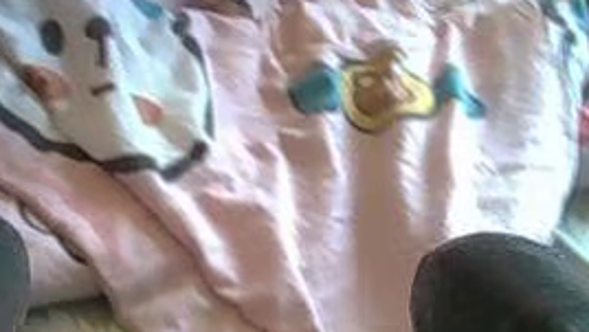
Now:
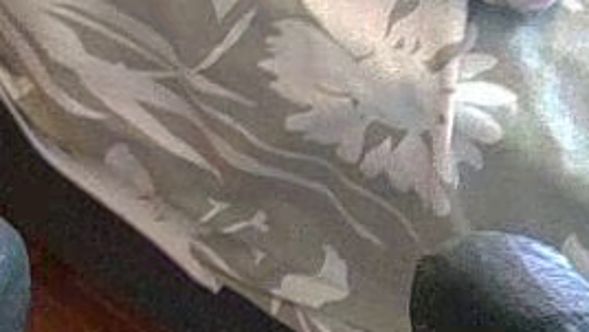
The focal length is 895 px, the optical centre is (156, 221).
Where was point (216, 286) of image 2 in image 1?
out of view
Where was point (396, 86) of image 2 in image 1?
out of view
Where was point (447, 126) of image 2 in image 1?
out of view
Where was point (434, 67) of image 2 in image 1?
out of view
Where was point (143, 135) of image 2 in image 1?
out of view
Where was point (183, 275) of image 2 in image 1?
out of view
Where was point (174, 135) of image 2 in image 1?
out of view
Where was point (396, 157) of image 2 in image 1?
out of view
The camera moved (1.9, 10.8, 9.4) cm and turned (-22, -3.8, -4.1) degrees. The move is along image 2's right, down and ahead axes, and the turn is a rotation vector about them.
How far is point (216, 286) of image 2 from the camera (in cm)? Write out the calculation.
Match in image 1: out of view, so can't triangulate
Estimated depth ≈ 51.2 cm
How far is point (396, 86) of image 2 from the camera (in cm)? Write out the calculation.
Match in image 1: out of view, so can't triangulate
Estimated depth ≈ 33.2 cm
